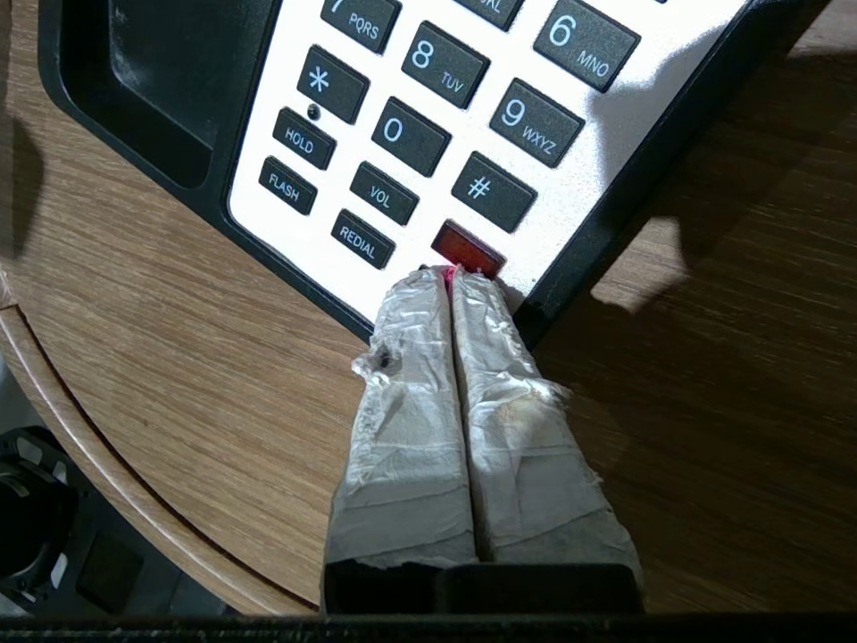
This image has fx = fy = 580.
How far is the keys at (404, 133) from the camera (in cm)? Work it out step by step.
Physical size ≈ 1.4 cm
Edges: (380, 117), (440, 157)
Size in the image = √((440 − 380)² + (157 − 117)²) = 72 px
Distance from the camera = focal length × physical size / size in the image = 580 × 1.4 / 72 = 11.3 cm
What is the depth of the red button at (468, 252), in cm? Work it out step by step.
Physical size ≈ 1.5 cm
Edges: (438, 233), (498, 272)
Size in the image = √((498 − 438)² + (272 − 233)²) = 72 px
Distance from the camera = focal length × physical size / size in the image = 580 × 1.5 / 72 = 12.1 cm
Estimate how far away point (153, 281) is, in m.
0.192
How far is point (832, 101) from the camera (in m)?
0.102
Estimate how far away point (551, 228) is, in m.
0.108
